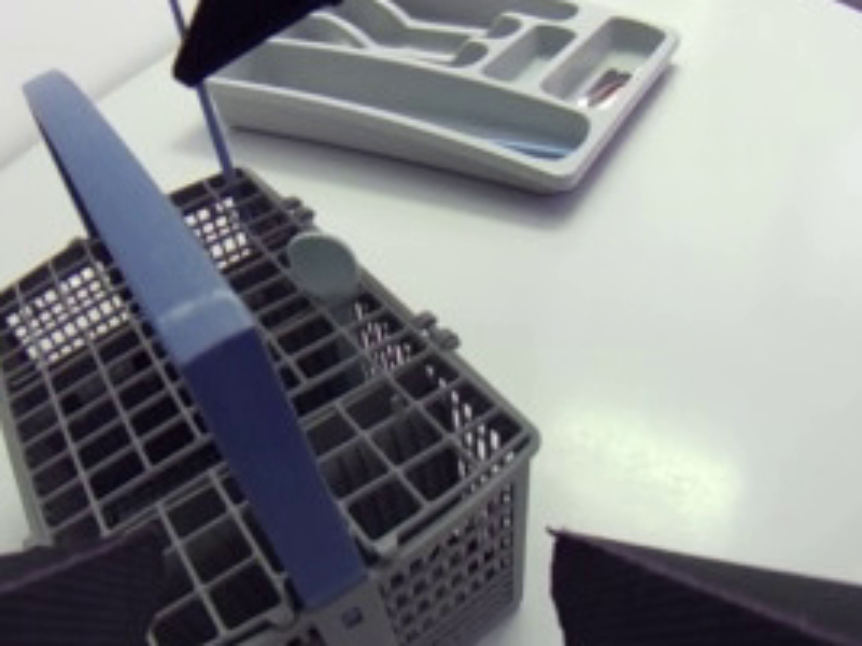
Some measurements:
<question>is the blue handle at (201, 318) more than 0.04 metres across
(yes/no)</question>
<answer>No</answer>
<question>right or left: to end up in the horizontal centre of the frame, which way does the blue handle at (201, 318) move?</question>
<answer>right</answer>
